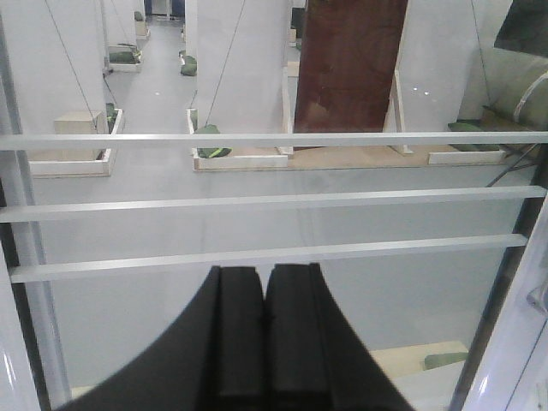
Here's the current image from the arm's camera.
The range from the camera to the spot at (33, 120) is 37.6 cm.
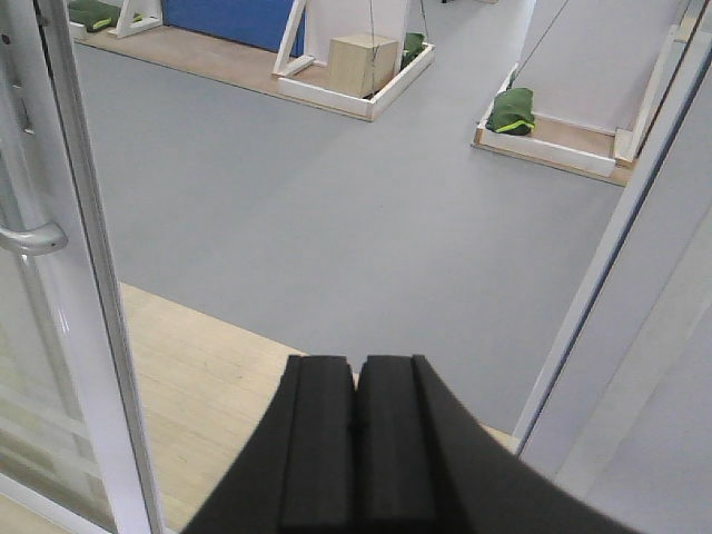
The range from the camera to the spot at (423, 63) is 343.8 cm.
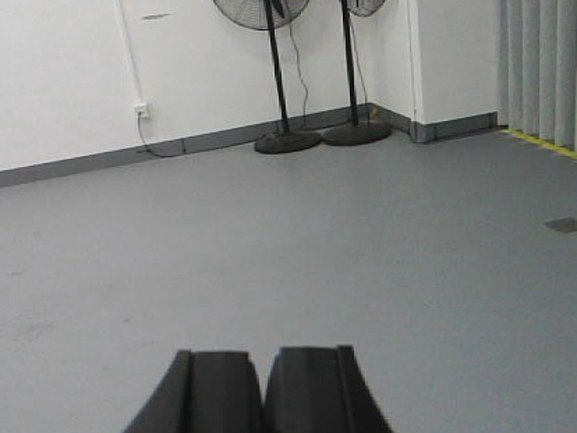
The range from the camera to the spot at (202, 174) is 369.6 cm.
